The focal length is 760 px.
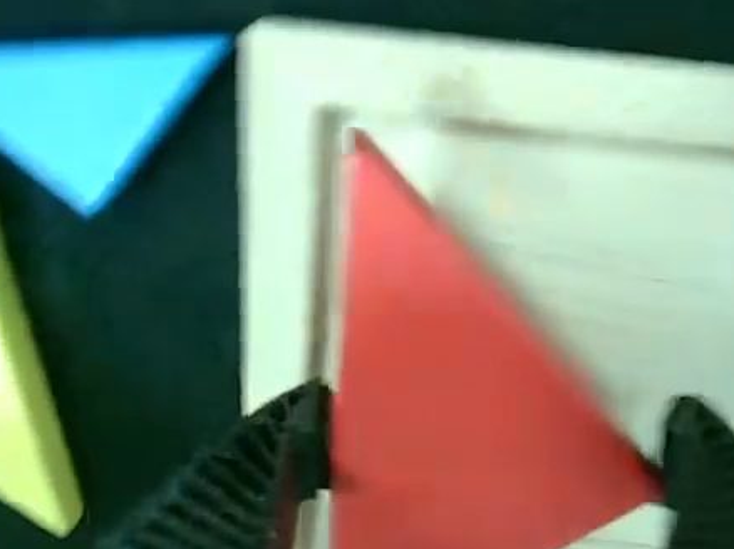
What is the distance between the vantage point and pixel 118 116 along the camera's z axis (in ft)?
0.402

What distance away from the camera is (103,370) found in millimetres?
145

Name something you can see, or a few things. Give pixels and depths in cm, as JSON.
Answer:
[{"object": "red triangle", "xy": [443, 466], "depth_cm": 12.0}, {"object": "square wooden tray", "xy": [577, 81], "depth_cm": 11.3}, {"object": "blue triangle", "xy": [74, 97], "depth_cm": 12.2}]

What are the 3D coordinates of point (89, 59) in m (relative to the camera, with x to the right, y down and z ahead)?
(-0.043, -0.033, 0.121)

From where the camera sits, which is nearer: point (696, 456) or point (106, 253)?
point (696, 456)

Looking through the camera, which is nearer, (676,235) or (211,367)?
(676,235)

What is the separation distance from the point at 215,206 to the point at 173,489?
0.159ft

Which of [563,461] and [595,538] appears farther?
[595,538]

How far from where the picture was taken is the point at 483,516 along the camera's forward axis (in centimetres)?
12.4

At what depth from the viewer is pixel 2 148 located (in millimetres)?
127

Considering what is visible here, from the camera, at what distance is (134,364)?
0.470ft

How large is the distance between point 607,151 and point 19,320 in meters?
0.107

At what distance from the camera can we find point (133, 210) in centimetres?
13.1

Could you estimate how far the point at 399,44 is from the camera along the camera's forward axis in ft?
0.376

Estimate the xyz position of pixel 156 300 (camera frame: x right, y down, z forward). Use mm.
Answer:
(-37, 5, 136)

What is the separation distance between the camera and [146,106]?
0.122 m

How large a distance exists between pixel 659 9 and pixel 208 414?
104 mm
